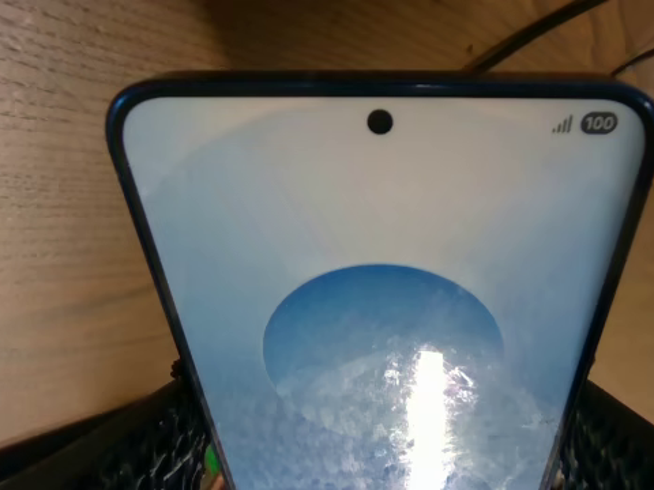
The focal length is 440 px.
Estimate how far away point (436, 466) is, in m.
0.092
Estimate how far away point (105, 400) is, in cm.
30.8
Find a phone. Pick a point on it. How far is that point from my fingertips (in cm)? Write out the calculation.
Where the fingertips would meet: at (385, 402), depth ~ 9.5 cm
Phone: at (387, 217), depth ~ 6.6 cm
Forward = object depth - fingertip depth = 6.6 - 9.5 = -2.9 cm
Right of the fingertips ~ 0.1 cm
Down from the fingertips ~ -3.8 cm
Distance = sqrt(forward**2 + right**2 + down**2) = sqrt((-2.9)**2 + 0.1**2 + (-3.8)**2) = 4.8 cm
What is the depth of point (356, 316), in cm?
7.5
